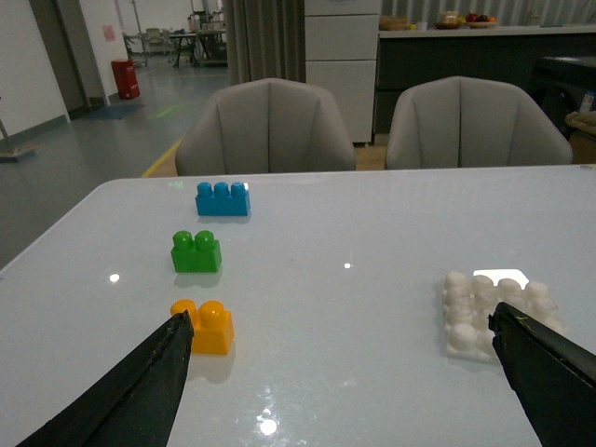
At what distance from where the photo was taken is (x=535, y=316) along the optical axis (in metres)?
0.42

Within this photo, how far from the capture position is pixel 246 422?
0.34 m

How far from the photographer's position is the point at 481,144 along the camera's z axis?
1023mm

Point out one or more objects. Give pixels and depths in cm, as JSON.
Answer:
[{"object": "green two-stud brick", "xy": [196, 253], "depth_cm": 53.1}, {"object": "blue three-stud brick", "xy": [222, 198], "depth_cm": 68.5}]

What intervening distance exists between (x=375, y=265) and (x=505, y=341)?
0.46 metres

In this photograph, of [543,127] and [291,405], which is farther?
[543,127]

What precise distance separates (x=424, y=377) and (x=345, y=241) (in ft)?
0.91

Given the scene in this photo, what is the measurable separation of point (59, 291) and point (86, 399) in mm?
554

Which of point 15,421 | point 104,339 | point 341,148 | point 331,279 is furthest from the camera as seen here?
point 341,148

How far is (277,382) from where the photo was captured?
38.1cm

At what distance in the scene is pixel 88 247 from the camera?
2.065 ft

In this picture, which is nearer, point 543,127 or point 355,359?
point 355,359

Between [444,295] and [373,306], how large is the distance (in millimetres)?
90

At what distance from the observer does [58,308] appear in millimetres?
498

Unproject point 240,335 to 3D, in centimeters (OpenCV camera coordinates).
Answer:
(-6.7, 12.6, 43.8)

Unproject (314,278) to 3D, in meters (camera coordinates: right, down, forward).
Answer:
(0.024, 0.071, 0.532)

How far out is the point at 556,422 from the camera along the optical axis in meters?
0.08

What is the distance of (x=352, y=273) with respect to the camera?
540mm
